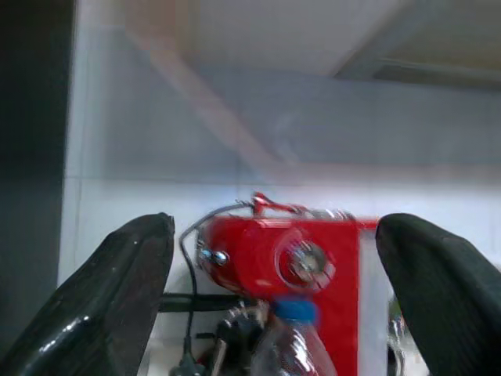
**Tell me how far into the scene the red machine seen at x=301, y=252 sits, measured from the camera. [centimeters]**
40.7 cm, roughly.

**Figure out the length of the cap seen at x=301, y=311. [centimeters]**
3.3 cm or so.

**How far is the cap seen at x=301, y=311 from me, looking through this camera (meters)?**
Roughly 0.251 m from the viewpoint.

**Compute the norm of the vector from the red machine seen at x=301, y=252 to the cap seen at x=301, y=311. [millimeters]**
~159 mm

